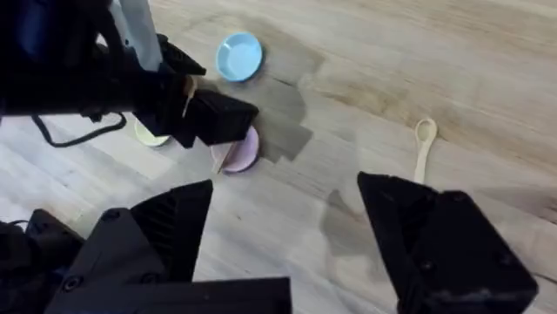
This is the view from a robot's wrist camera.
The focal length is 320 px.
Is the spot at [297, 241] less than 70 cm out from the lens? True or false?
true
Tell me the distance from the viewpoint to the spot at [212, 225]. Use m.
0.482 m
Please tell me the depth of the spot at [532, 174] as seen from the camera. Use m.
0.362 m
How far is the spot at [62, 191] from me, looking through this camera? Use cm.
58.9 cm
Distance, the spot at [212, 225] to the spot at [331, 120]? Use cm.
23.5 cm
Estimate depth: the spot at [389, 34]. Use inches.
17.0 in
